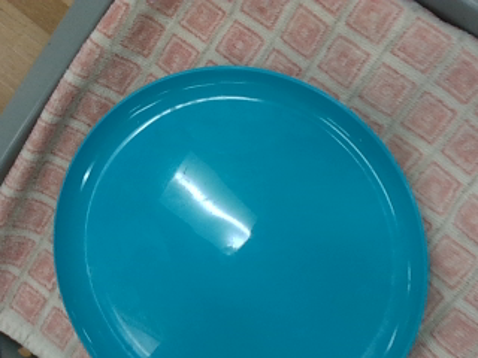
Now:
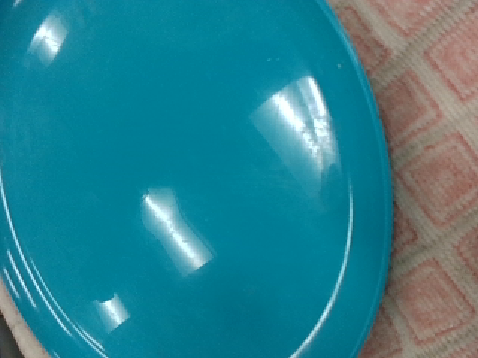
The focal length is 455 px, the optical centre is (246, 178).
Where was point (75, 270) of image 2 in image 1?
[180, 339]
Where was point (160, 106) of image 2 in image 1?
[234, 193]
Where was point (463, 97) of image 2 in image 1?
[430, 142]
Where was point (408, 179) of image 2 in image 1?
[414, 193]
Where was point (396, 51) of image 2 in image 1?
[386, 125]
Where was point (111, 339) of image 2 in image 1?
out of view
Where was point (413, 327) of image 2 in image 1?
[444, 278]
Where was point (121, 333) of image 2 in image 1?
out of view
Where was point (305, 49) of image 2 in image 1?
[335, 135]
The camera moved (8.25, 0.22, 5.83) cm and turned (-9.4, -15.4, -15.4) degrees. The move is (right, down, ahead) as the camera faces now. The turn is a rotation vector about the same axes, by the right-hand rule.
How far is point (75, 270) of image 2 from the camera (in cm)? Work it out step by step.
In image 1: (180, 339)
Lens distortion: small
Corrected for the turn = (180, 339) rotated by (9.4, 15.4, 15.4) degrees = (273, 252)
Parallax in x = 273 - 75 = 198 px
Pixels from centre = 273 - 246 = 27 px
Depth = (focal length · move right - pixels from centre · move ahead) / parallax = (455 · 8.25 - 27 · 5.83) / 198 = (3753.75 - 157.41) / 198 = 3596.34 / 198 = 18.2 cm
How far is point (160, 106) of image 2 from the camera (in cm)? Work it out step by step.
In image 1: (234, 193)
Lens distortion: small
Corrected for the turn = (234, 193) rotated by (9.4, 15.4, 15.4) degrees = (364, 131)
Parallax in x = 364 - 160 = 204 px
Pixels from centre = 364 - 246 = 118 px
Depth = (focal length · move right - pixels from centre · move ahead) / parallax = (455 · 8.25 - 118 · 5.83) / 204 = (3753.75 - 687.94) / 204 = 3065.81 / 204 = 15.0 cm
